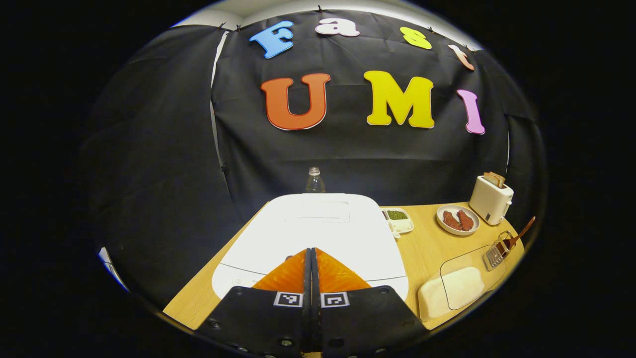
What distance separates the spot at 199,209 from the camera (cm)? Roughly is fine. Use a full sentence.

The depth of the spot at 199,209 is 60 centimeters.

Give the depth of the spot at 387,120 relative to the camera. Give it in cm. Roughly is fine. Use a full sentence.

Along the camera's viewing axis, the spot at 387,120 is 57 centimeters out.

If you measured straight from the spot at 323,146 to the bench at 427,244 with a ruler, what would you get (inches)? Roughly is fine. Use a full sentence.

The Euclidean distance from the spot at 323,146 to the bench at 427,244 measures 22 inches.

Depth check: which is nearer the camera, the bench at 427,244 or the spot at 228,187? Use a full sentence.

Weighing the bench at 427,244 against the spot at 228,187 for camera distance, the nearer is the bench at 427,244.

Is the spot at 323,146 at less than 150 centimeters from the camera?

yes

